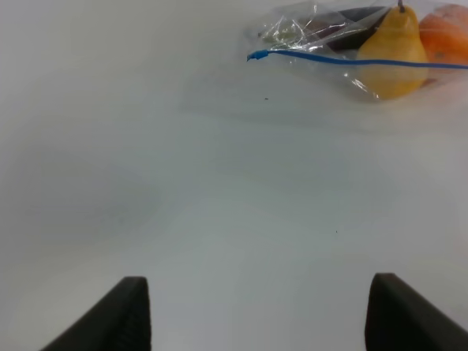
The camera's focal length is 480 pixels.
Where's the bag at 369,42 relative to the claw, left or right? Right.
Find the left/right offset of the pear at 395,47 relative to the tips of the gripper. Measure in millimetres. Right by 139 mm.
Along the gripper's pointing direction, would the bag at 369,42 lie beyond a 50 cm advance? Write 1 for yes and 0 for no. 0
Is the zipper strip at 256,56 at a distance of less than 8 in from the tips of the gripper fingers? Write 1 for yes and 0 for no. 0
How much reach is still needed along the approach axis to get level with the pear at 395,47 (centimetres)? 36.9 cm.
